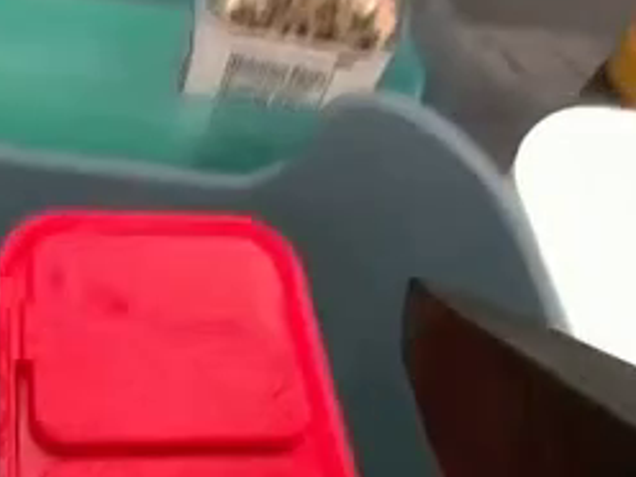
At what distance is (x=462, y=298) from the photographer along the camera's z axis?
0.340ft

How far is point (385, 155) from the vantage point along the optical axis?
0.170 m

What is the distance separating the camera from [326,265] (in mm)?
186

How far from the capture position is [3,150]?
0.548 ft

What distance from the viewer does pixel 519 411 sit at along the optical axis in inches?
3.53

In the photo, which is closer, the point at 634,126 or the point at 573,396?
the point at 573,396

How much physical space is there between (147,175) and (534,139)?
0.077 meters

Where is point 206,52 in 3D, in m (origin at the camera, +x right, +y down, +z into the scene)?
(-0.024, -0.040, 0.178)

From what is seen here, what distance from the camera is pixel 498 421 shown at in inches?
3.66

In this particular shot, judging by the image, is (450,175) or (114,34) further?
(114,34)

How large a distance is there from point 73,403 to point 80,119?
0.289ft

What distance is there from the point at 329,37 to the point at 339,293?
0.054 metres

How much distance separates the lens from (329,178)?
17.7cm

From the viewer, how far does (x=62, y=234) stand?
111mm

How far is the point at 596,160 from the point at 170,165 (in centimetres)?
8.6

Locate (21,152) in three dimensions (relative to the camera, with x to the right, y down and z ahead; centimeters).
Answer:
(-6.2, -1.8, 16.8)

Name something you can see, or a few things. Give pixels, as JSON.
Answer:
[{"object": "glossy red plastic box", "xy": [167, 429]}]

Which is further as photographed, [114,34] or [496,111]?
[496,111]
